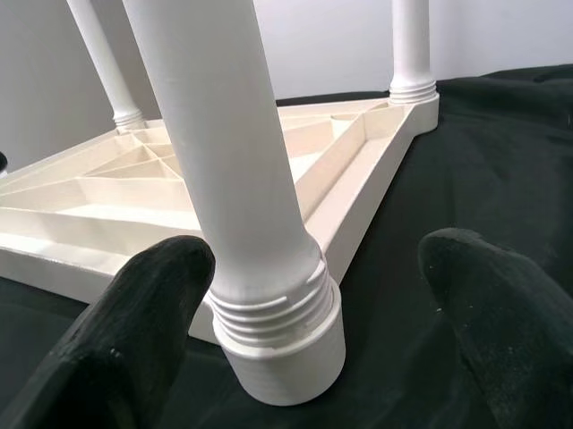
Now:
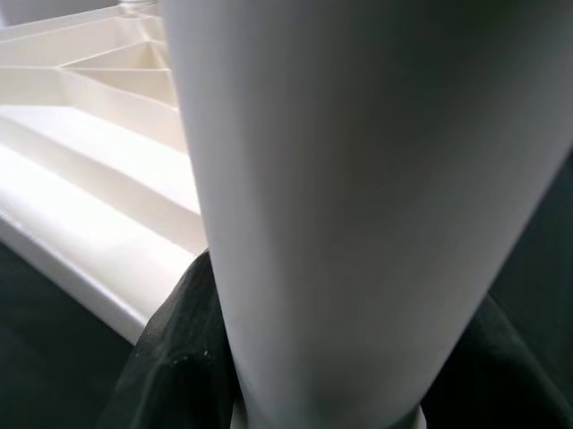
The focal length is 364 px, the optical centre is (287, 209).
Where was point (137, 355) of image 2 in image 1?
on the gripper
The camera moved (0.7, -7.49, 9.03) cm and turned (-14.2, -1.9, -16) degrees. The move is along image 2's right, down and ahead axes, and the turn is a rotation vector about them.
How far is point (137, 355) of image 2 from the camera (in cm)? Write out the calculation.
Same point in image 1: it moves with the camera, so can't triangulate
Depth by eye ≈ 5.8 cm
